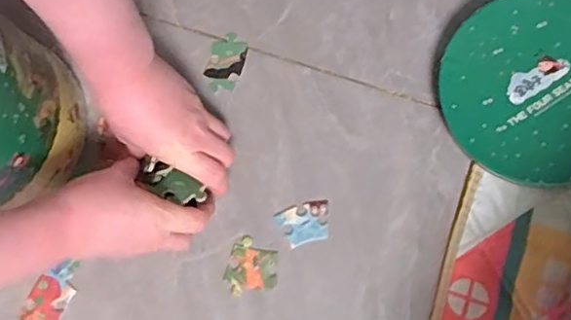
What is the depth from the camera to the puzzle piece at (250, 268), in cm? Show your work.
Opposite edges: (240, 237), (239, 294)
Physical span across the line of sight ≈ 5.1 cm
Span in the image = √((240 - 239)² + (294 - 237)²) = 57 px
Focal length ≈ 600 px
Distance from the camera = focal length × physical span / span in the image = 600 × 5.1 / 57 = 53.7 cm
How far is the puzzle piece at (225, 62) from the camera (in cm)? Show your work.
Opposite edges: (232, 32), (214, 92)
Physical span across the line of sight ≈ 6.0 cm
Span in the image = √((232 - 214)² + (92 - 32)²) = 63 px
Distance from the camera = focal length × physical span / span in the image = 600 × 6.0 / 63 = 57.1 cm
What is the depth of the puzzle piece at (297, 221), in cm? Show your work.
Opposite edges: (274, 219), (328, 202)
Physical span across the line of sight ≈ 5.1 cm
Span in the image = √((328 - 274)² + (219 - 202)²) = 57 px
Distance from the camera = focal length × physical span / span in the image = 600 × 5.1 / 57 = 53.7 cm
